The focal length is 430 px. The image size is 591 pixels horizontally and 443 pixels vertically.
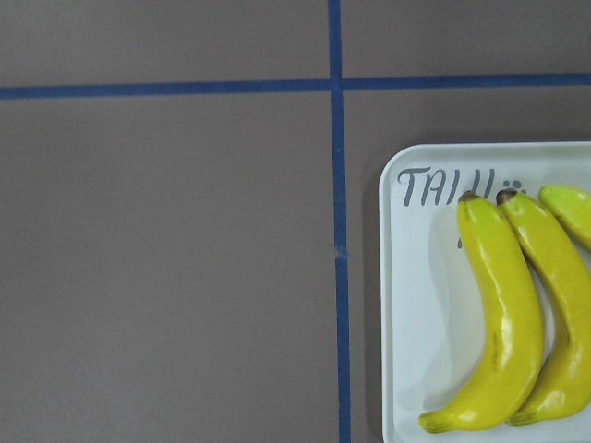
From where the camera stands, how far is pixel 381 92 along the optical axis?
0.342m

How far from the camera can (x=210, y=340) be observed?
35.5 cm

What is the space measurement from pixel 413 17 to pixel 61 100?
0.939 feet

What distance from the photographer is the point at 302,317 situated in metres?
0.355

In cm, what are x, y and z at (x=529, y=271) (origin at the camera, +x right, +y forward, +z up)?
(17.5, 32.2, -3.6)

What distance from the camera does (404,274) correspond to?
35.1 centimetres

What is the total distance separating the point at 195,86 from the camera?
340 millimetres

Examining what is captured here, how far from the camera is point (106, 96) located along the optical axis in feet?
1.117

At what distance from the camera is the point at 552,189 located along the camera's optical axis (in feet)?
1.084

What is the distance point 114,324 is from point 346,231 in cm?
20.5

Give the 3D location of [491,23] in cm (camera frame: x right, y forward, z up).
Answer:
(15.5, 33.9, 15.9)

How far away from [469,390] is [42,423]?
1.150ft

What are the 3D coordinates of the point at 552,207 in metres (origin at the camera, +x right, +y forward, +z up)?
(0.197, 0.329, 0.013)

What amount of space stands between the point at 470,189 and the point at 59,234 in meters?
0.335

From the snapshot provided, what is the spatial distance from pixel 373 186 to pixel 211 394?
21.8 centimetres

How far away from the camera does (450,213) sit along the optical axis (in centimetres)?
34.9

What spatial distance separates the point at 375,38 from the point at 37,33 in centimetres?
26.6

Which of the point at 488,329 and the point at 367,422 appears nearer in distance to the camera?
the point at 488,329

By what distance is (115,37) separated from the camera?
0.337 meters
